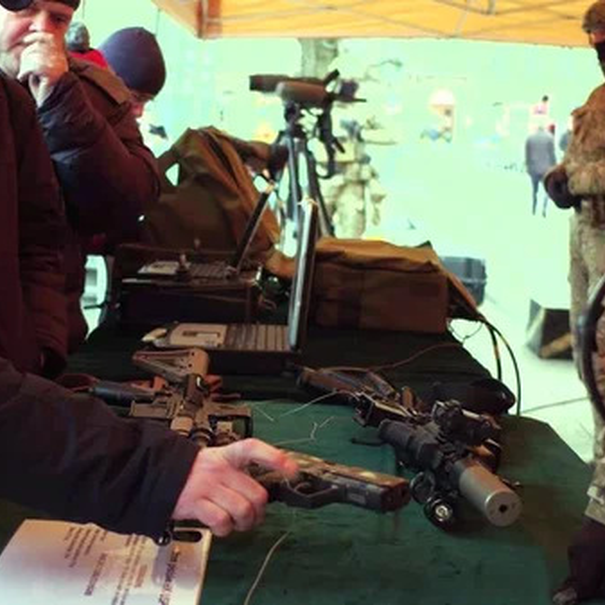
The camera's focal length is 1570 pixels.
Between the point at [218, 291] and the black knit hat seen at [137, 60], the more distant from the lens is the black knit hat seen at [137, 60].
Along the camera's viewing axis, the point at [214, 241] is 3.98 m out.
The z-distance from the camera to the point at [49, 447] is 2.44 m.
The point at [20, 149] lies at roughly 2.98 m from the camera.
